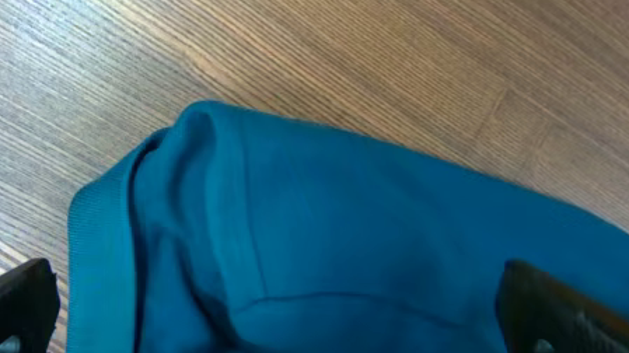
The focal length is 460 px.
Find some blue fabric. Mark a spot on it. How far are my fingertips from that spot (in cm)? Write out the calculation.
Where the fingertips would meet: pixel (276, 282), depth ~ 9.5 cm
Blue fabric: pixel (287, 247), depth ~ 23.8 cm
Forward = object depth - fingertip depth = 23.8 - 9.5 = 14.3 cm
Right of the fingertips ~ 0.4 cm
Down from the fingertips ~ 3.2 cm
Straight-line distance = sqrt(forward**2 + right**2 + down**2) = sqrt(14.3**2 + 0.4**2 + 3.2**2) = 14.7 cm
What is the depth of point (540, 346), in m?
0.08
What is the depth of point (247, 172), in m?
0.24
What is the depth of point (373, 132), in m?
0.26
